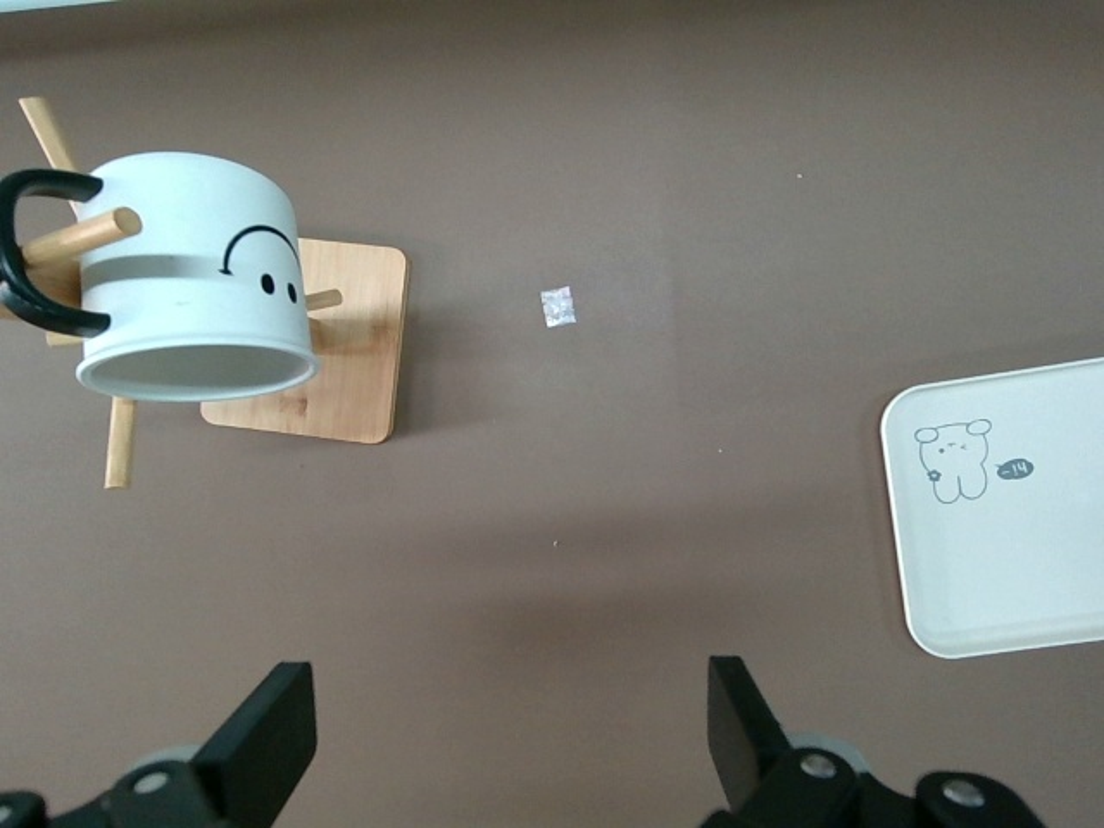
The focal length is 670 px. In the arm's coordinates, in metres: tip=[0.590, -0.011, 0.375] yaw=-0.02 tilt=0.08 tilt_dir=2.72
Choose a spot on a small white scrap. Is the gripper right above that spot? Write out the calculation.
Small white scrap: at (556, 309)
Where the gripper would land: (578, 469)
Error right in the picture ≈ -0.016 m
Error up in the picture ≈ 0.130 m
Picture right, in the arm's axes = (cos(yaw), sin(yaw)) = (cos(-0.02), sin(-0.02)) = (1.000, -0.020)
Picture up, in the arm's axes = (-sin(yaw), cos(yaw)) = (0.020, 1.000)
Move = error right * picture right + error up * picture up = -0.016 * (1.000, -0.020) + 0.130 * (0.020, 1.000) = (-0.013, 0.130) m
Target = tip + move = (0.590, -0.011) + (-0.013, 0.130) = (0.577, 0.119) m
Distance to move = sqrt((-0.013)^2 + 0.130^2) = 0.131 m
Lined up (within 0.02 m)? 0.131 >= 0.02, so no
